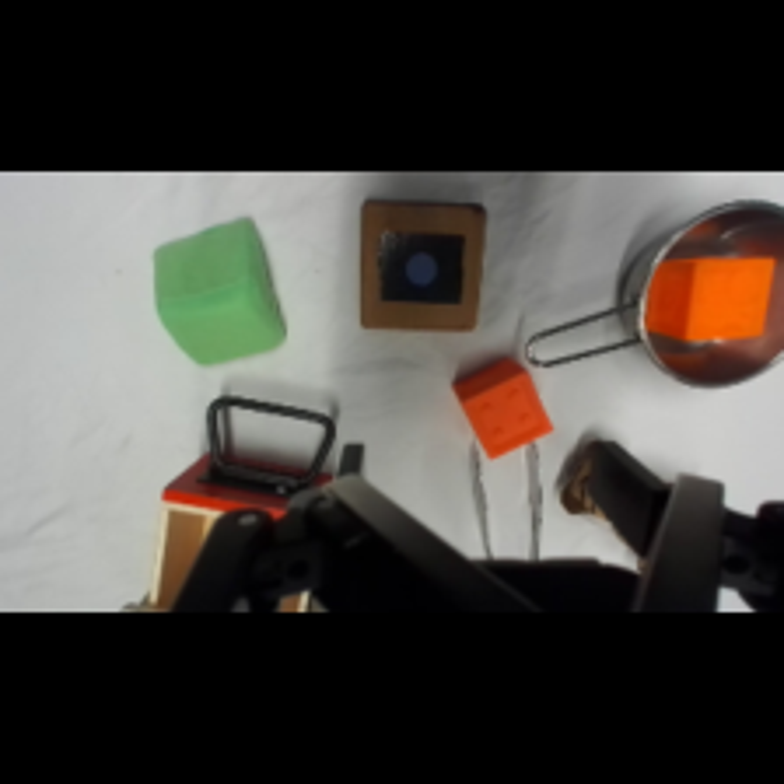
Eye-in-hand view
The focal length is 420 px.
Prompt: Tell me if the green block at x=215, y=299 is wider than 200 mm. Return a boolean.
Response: false

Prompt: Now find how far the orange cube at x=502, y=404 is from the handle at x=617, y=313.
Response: 124 mm

